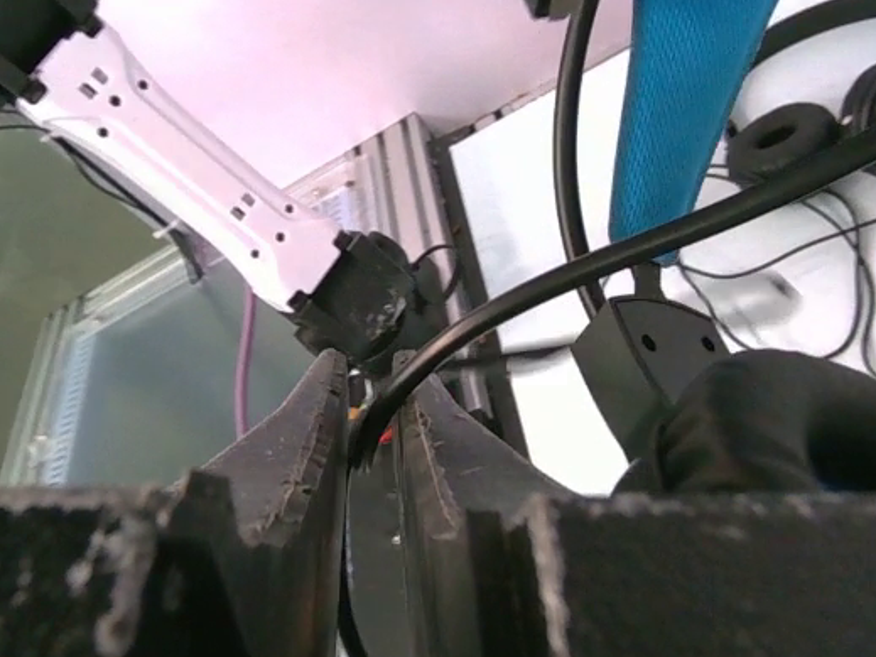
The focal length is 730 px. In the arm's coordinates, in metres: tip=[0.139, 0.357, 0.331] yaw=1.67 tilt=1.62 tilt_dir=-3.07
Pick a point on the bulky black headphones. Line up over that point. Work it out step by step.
Bulky black headphones: pixel (799, 129)
Where the gripper would land: below the picture
Offset right in the picture: about 0.146 m
Offset up in the picture: about 0.284 m
Picture right, in the arm's axes = (cos(yaw), sin(yaw)) = (cos(1.67), sin(1.67)) = (-0.099, 0.995)
Picture up, in the arm's axes = (-sin(yaw), cos(yaw)) = (-0.995, -0.099)
Move = offset right * picture right + offset up * picture up = 0.146 * (-0.099, 0.995) + 0.284 * (-0.995, -0.099) = (-0.297, 0.117) m
New position = tip + move = (0.139, 0.357) + (-0.297, 0.117) = (-0.158, 0.474) m
Distance to move = sqrt((-0.297)^2 + 0.117^2) = 0.319 m
Lined up already (within 0.02 m)? 0.319 >= 0.02, so no
